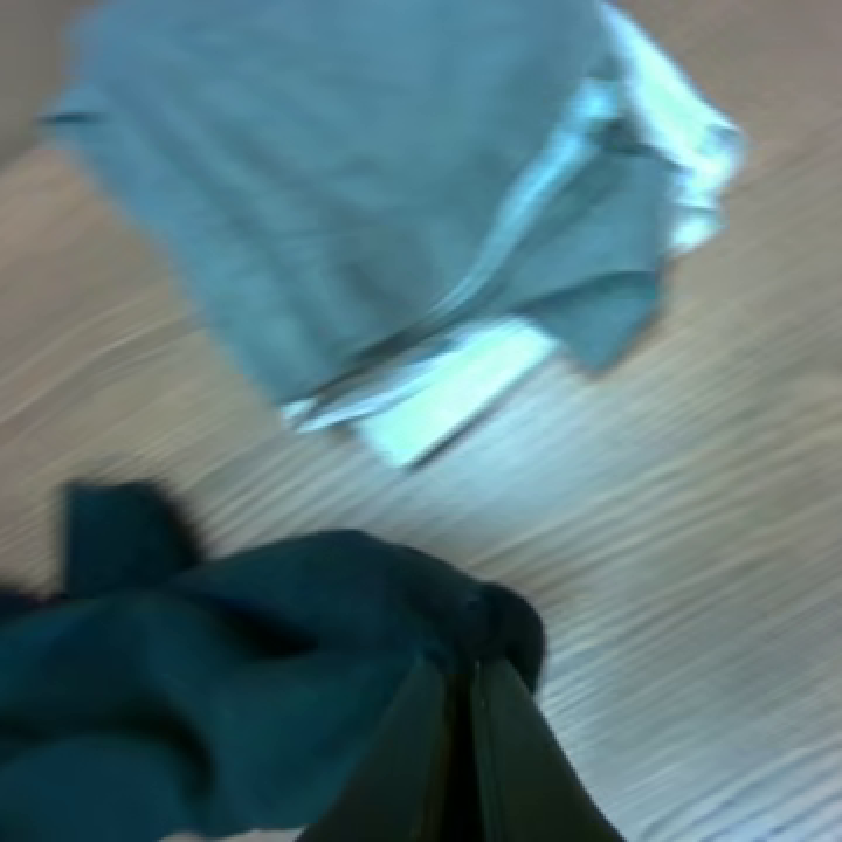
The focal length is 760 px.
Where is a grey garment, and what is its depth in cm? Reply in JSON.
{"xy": [309, 132], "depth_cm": 36.8}
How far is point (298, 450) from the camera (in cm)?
45.0
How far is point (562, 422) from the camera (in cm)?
42.9
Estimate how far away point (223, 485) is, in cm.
45.4
